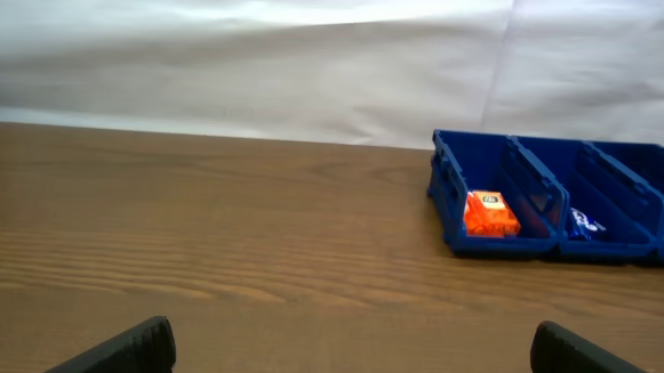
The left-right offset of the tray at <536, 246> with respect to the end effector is 17 centimeters to the right.
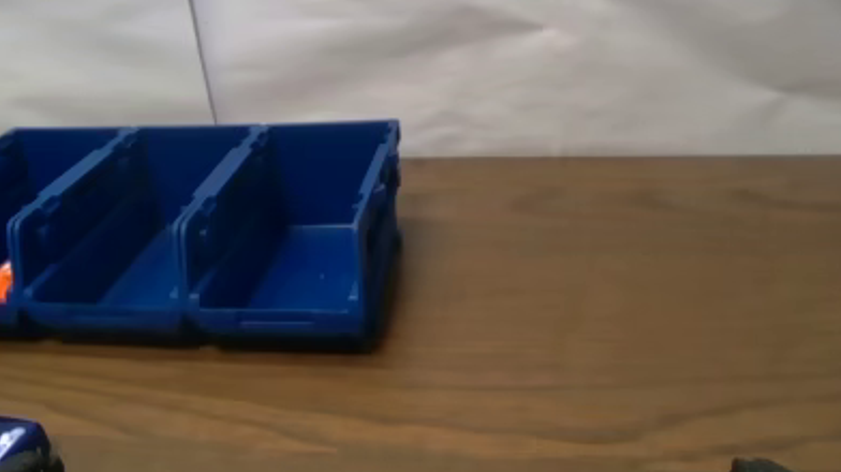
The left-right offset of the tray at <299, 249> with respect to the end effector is 8 centimeters to the left.
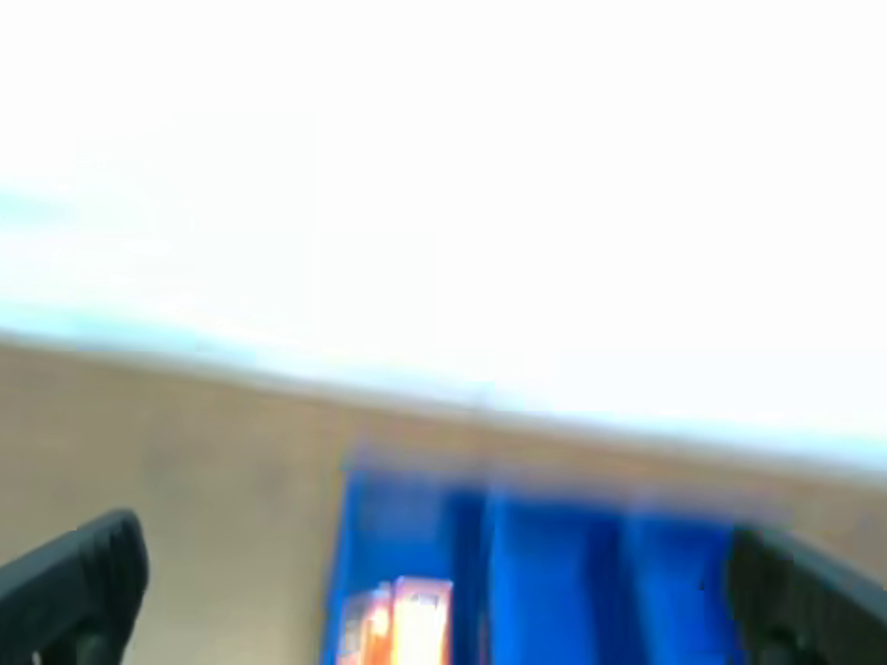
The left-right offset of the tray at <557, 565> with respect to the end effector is 9 centimeters to the right.
